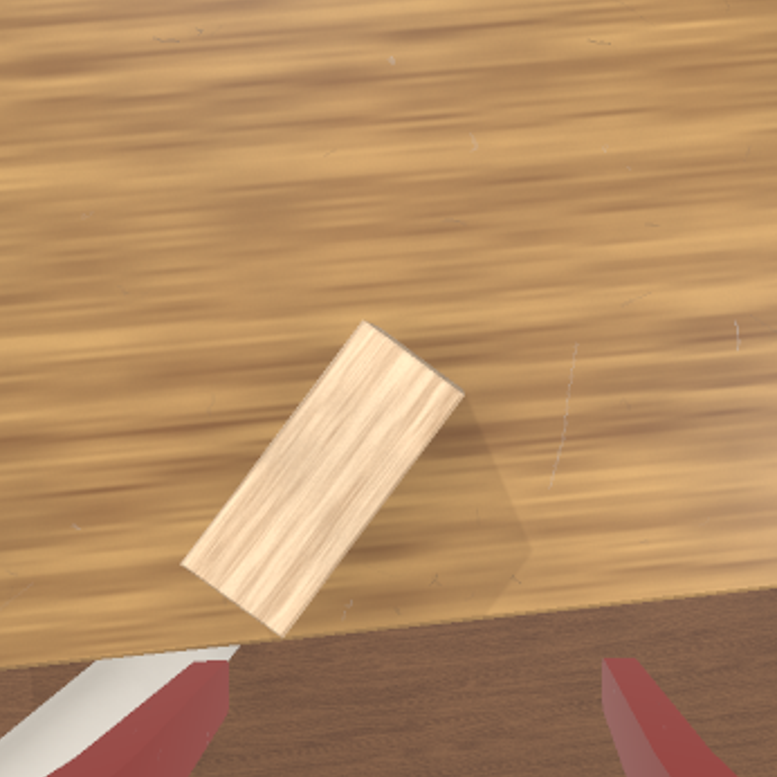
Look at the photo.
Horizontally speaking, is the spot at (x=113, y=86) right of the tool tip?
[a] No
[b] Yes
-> [a]
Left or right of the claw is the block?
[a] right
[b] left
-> [b]
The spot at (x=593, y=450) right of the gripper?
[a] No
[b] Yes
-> [b]
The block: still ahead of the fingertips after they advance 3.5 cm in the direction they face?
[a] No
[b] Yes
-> [b]
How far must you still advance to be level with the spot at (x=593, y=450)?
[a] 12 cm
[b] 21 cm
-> [a]
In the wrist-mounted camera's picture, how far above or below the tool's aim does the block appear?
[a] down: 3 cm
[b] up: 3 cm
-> [b]
